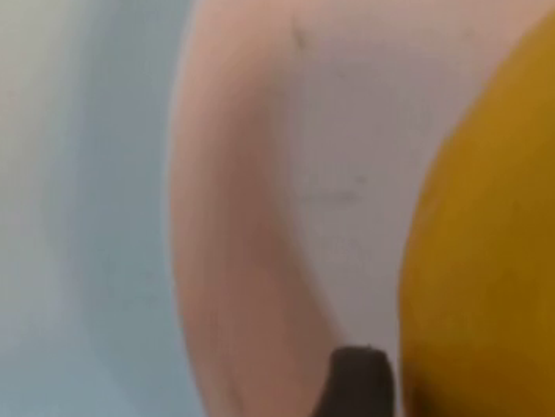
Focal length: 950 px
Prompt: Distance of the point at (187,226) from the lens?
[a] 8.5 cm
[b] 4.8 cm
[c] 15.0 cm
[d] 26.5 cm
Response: c

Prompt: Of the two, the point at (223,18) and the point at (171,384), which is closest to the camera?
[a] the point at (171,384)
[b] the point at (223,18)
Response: b

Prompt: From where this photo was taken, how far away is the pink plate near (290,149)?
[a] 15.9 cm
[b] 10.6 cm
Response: a

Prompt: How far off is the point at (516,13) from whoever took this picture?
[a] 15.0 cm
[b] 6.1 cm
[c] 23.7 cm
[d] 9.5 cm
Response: a

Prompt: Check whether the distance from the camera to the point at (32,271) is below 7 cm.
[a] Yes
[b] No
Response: b

